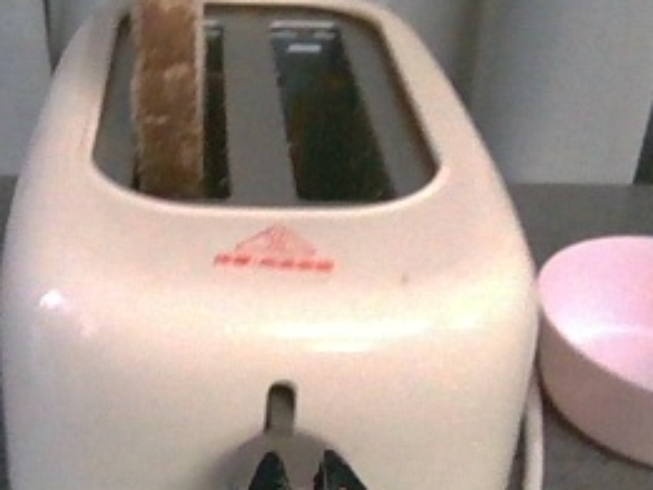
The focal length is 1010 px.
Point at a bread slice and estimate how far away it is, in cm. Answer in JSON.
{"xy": [169, 3], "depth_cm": 25.5}
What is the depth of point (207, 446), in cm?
20.7
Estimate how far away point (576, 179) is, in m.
0.603
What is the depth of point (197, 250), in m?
0.214
